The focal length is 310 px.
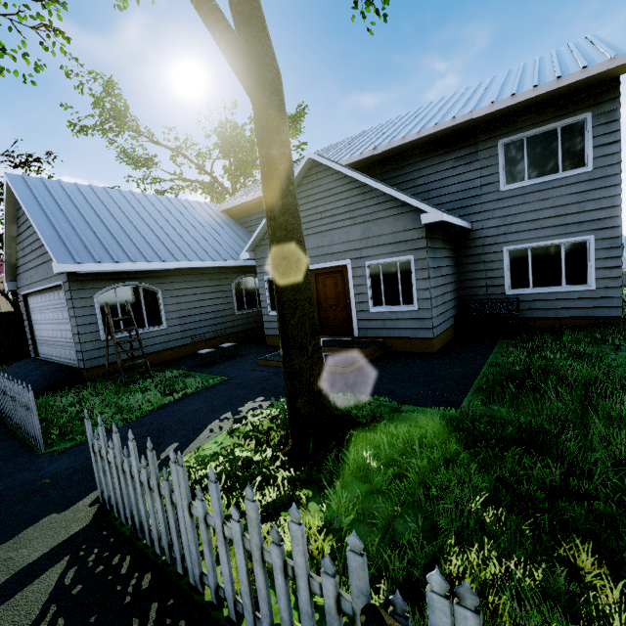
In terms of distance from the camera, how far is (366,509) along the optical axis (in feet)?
9.68

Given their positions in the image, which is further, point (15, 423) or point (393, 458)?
point (15, 423)

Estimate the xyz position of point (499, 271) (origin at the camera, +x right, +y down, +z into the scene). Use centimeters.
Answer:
(559, -125, 939)

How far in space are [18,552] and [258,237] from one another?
9.25 metres

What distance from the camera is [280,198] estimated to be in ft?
12.9

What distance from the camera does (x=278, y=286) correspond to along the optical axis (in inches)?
158

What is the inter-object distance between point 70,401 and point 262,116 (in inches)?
299

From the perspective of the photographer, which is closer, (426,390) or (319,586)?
(319,586)

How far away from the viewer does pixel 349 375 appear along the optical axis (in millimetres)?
7051

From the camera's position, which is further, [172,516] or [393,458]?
[393,458]

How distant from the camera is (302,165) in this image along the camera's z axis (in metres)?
9.11

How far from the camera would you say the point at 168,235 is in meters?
11.6

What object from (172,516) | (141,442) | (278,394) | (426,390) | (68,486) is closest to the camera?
(172,516)

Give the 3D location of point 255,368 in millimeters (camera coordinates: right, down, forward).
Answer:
(-1567, 1513, 8570)

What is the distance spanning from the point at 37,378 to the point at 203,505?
32.6 feet

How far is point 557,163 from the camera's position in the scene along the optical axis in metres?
8.29

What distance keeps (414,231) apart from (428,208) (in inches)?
27.0

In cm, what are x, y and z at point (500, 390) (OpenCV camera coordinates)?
(312, 129, 521)

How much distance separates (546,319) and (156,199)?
589 inches

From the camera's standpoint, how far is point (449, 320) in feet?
29.8

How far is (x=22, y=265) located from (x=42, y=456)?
9802mm

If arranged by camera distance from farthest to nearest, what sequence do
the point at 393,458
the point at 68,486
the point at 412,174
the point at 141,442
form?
1. the point at 412,174
2. the point at 141,442
3. the point at 68,486
4. the point at 393,458

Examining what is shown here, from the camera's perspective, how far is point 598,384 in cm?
468
